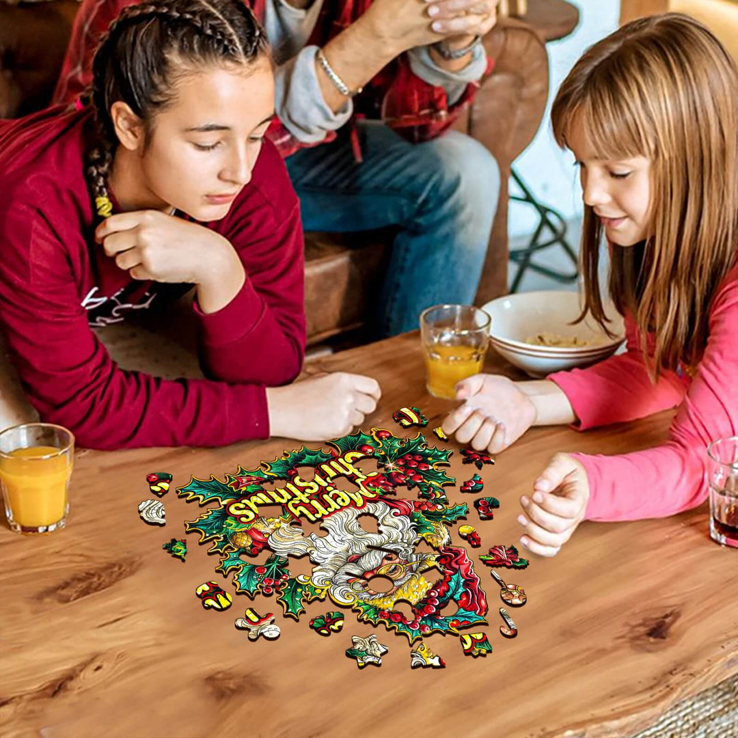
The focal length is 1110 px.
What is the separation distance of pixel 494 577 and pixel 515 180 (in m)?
2.38

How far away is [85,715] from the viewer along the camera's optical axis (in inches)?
39.8

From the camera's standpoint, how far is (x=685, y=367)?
1.52 meters

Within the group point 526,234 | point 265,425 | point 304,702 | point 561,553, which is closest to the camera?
point 304,702

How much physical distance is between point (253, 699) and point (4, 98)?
4.89ft

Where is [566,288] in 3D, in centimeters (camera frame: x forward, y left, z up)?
(326, -58, 24)

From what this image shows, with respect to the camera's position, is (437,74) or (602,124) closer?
(602,124)

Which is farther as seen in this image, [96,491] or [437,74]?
[437,74]

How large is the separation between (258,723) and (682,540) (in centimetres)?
54

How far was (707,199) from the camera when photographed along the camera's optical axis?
137 cm

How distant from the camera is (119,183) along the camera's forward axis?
4.95 feet

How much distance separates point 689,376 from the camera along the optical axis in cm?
153

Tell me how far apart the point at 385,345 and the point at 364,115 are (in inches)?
29.4

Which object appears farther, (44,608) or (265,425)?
(265,425)

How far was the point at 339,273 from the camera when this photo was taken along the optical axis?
2.21m

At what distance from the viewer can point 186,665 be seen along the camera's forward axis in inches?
42.2

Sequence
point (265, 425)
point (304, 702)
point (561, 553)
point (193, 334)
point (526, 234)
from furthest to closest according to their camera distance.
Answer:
point (526, 234), point (193, 334), point (265, 425), point (561, 553), point (304, 702)

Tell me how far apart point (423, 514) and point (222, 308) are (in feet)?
1.56

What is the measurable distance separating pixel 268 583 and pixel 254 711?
181mm

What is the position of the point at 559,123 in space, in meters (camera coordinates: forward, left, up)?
(1.42, -0.24, 0.31)

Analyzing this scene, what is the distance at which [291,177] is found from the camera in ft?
7.43

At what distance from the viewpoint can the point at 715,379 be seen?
1312 millimetres

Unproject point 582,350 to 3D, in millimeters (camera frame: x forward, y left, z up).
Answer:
(1635, -314, 27)
